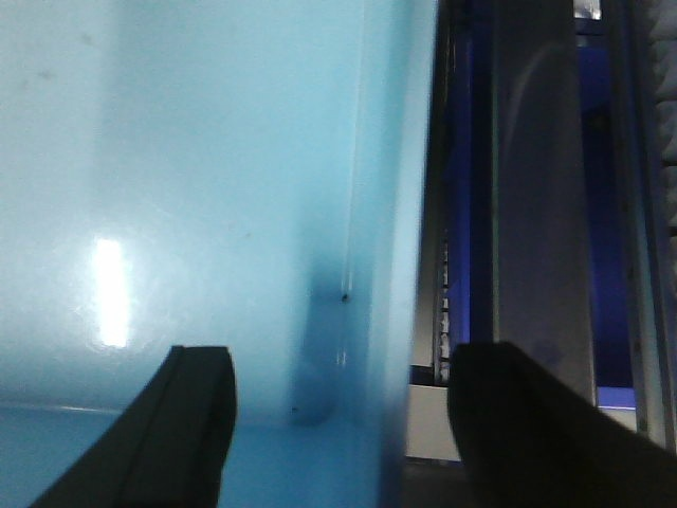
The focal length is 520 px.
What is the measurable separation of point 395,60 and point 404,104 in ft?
0.058

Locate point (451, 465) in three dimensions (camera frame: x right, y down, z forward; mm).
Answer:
(45, 93, 217)

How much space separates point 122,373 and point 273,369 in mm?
52

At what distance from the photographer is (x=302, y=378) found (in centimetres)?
19.8

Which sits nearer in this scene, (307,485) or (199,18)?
(307,485)

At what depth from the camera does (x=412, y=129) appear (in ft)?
0.488

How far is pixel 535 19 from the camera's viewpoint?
10.23 inches

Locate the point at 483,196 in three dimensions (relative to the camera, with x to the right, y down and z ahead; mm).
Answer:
(67, -19, 247)

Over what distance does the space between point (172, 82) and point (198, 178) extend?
38 millimetres

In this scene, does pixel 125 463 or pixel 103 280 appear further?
pixel 103 280

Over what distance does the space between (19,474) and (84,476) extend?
114 millimetres

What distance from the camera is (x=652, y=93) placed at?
0.962ft

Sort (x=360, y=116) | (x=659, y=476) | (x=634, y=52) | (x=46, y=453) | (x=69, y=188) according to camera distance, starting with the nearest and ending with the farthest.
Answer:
(x=659, y=476), (x=46, y=453), (x=69, y=188), (x=360, y=116), (x=634, y=52)

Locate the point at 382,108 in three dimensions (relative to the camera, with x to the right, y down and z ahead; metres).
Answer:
(0.015, -0.046, 0.186)

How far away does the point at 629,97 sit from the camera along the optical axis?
30.2 centimetres

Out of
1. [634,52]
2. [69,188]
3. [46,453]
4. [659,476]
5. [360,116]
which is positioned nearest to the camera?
[659,476]

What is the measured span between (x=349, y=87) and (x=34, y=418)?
16.6 centimetres

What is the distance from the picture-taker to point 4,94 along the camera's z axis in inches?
7.52

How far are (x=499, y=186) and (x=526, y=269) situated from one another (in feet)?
0.129

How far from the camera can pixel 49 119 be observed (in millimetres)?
197

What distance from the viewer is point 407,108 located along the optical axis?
0.501ft

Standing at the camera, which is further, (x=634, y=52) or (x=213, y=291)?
(x=634, y=52)

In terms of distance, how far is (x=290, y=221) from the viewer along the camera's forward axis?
0.199m
